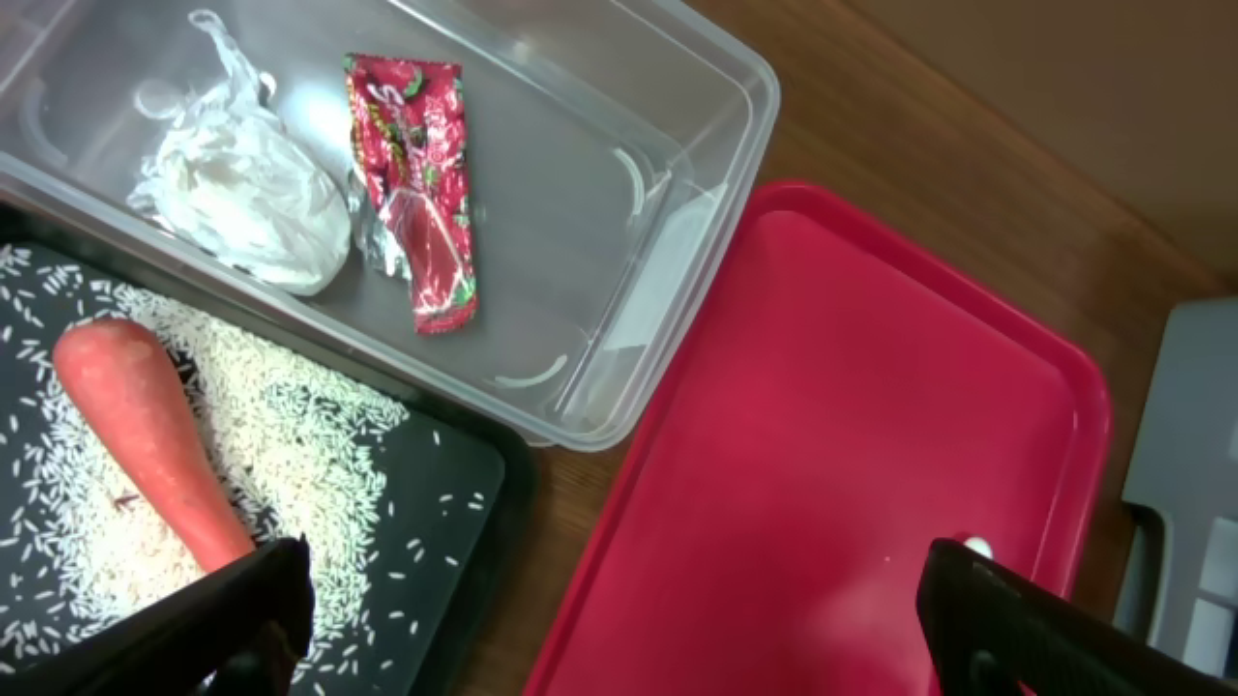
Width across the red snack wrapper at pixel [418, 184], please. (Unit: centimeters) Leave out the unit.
4.9
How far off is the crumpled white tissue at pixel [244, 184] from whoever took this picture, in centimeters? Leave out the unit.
26.0
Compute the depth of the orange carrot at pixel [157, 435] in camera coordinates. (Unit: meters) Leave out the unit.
0.254
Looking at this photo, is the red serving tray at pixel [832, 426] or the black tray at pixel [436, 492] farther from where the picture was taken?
red serving tray
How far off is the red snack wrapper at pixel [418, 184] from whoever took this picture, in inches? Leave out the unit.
12.1
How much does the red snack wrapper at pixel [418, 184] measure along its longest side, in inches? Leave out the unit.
5.4
